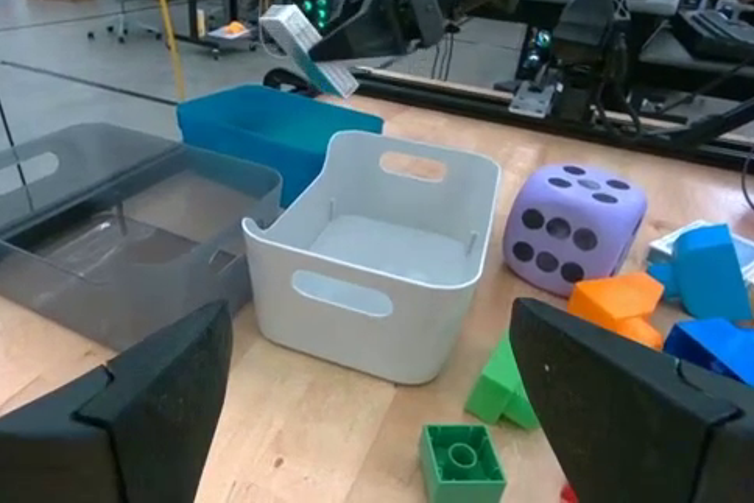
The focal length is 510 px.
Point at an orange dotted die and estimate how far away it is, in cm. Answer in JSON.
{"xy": [614, 301], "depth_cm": 33.2}
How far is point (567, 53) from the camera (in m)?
0.663
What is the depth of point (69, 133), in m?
0.400
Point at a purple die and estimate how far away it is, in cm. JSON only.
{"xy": [578, 207], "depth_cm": 34.7}
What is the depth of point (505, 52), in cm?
373.6
